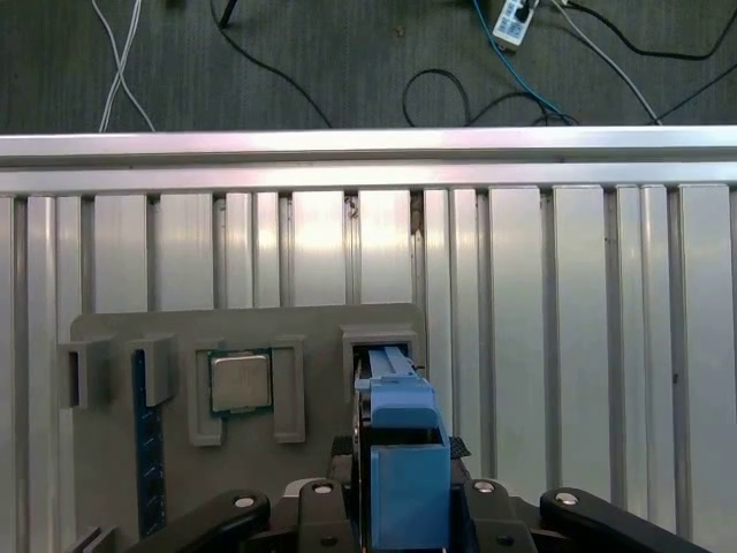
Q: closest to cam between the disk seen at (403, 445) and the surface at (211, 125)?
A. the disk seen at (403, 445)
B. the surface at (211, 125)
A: A
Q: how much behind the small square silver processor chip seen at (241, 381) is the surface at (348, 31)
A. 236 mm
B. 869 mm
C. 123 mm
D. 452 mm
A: B
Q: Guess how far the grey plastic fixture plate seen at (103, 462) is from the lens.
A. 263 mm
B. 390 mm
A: A
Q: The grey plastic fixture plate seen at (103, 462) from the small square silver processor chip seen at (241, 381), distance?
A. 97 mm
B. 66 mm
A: A
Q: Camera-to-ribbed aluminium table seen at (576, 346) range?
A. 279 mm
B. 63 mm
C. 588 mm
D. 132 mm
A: A
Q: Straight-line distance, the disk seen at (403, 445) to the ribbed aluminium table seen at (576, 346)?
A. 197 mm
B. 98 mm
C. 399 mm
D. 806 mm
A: A
